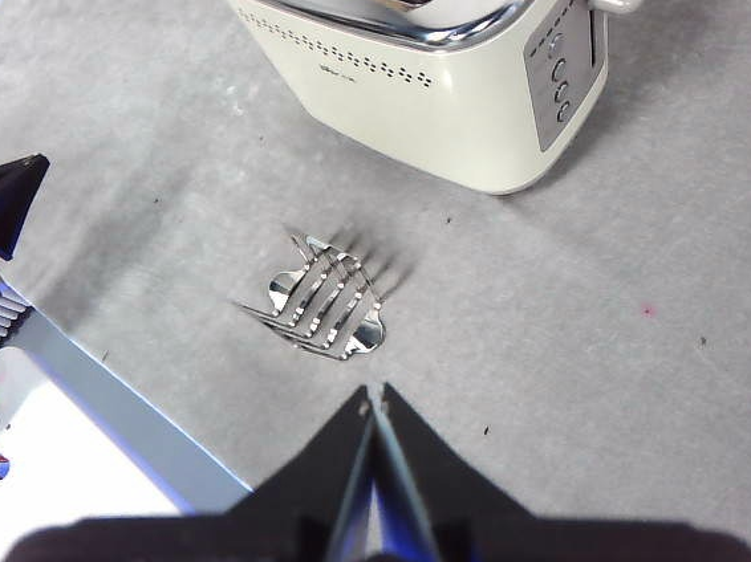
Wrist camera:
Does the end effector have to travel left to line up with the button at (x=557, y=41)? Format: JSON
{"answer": false}
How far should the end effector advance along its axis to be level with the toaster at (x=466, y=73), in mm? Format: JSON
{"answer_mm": 240}
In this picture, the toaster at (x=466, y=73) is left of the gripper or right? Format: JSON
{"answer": "right"}
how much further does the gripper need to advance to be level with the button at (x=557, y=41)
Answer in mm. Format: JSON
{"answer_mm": 266}
